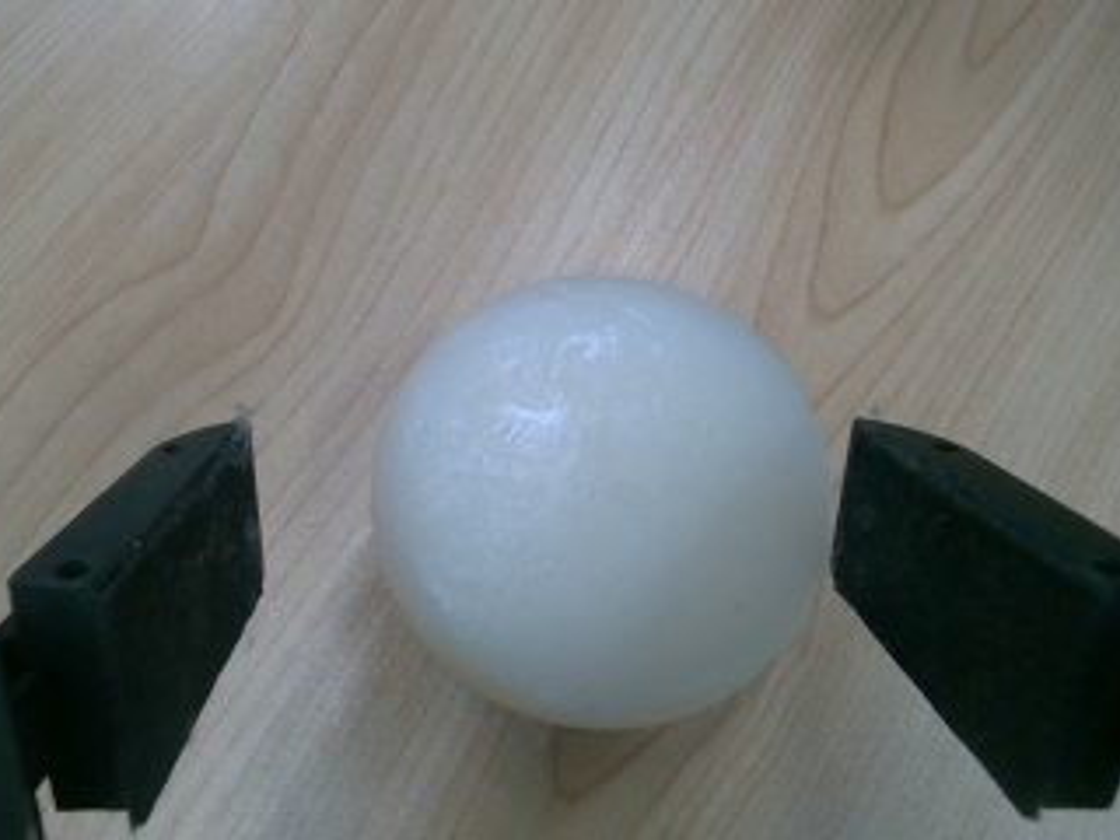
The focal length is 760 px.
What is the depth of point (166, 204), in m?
0.163
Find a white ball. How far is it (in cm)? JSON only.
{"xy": [600, 495], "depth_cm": 10.0}
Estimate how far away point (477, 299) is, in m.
0.150
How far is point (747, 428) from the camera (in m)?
0.101
